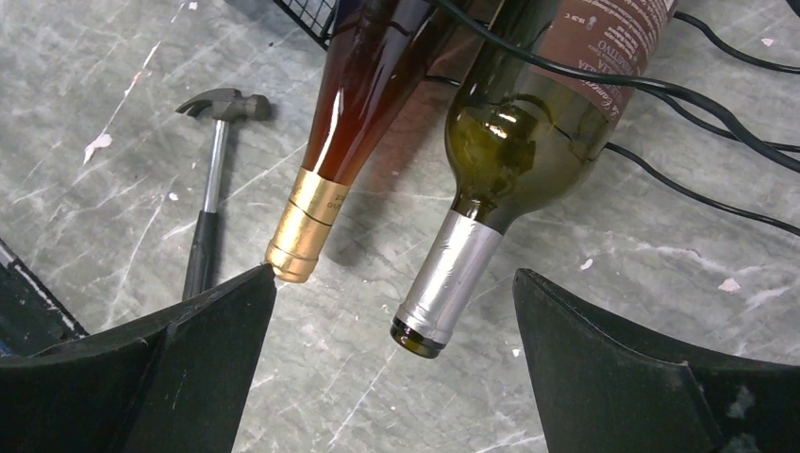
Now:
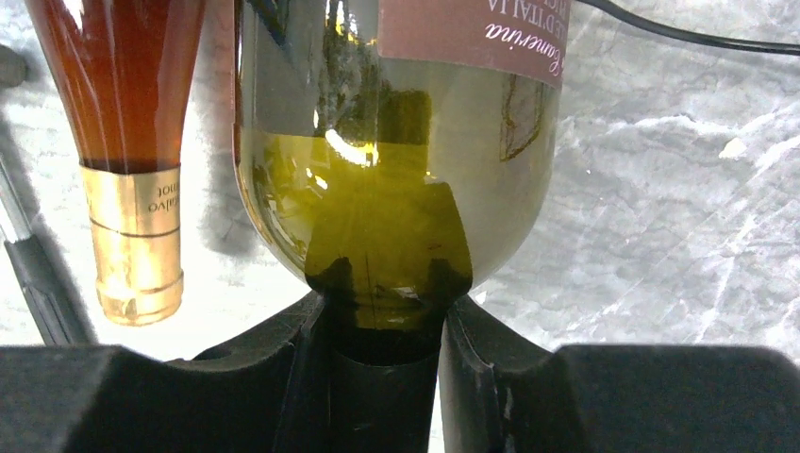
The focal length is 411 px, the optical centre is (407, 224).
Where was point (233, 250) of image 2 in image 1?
[343, 262]
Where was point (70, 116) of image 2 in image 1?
[311, 139]
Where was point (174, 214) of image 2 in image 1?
[335, 214]
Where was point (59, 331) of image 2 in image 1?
[198, 284]
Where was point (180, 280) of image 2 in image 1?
[315, 262]
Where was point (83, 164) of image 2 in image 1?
[303, 167]
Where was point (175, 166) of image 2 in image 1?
[349, 185]
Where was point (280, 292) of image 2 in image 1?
[365, 303]
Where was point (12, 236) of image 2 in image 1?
[206, 208]
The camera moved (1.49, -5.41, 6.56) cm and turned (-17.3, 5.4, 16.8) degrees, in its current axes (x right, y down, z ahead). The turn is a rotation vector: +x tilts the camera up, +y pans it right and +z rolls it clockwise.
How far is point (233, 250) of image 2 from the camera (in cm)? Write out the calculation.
Match in image 1: (343, 262)
Lens distortion: small
Without the rotation = (343, 262) rotated by (17.3, -5.4, -16.8) degrees = (298, 161)
Parallax in y = 161 - 250 = -89 px
Pixels from centre = 161 - 224 = -63 px
Depth = (focal length * move down - pixels from centre * move ahead) / parallax = (411 * (-5.41) - (-63) * 6.56) / (-89) = (-2223.51 - (-413.28)) / (-89) = -1810.23 / (-89) = 20.3 cm
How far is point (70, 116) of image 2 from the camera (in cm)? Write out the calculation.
Match in image 1: (311, 139)
Lens distortion: small
Without the rotation = (311, 139) rotated by (17.3, -5.4, -16.8) degrees = (213, 37)
Parallax in x = 213 - 70 = 143 px
Pixels from centre = 213 - 407 = -194 px
Depth = (focal length * move right - pixels from centre * move ahead) / parallax = (411 * 1.49 - (-194) * 6.56) / 143 = (612.39 - (-1272.64)) / 143 = 1885.03 / 143 = 13.2 cm
